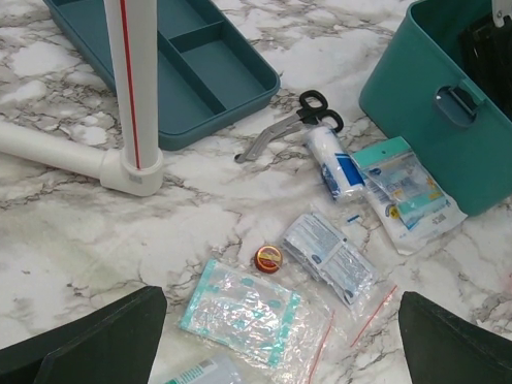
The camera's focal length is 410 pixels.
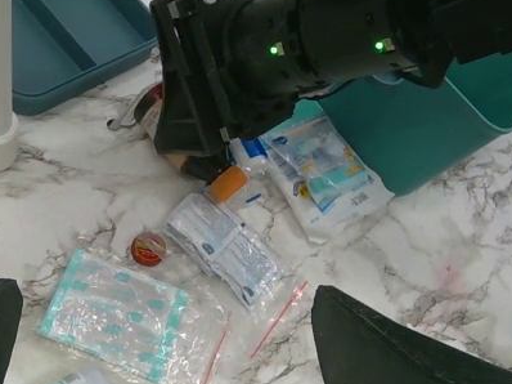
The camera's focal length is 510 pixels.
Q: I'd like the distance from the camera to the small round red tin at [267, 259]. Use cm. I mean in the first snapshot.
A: approximately 37.3 centimetres
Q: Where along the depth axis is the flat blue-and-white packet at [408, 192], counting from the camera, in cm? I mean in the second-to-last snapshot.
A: approximately 42.7 centimetres
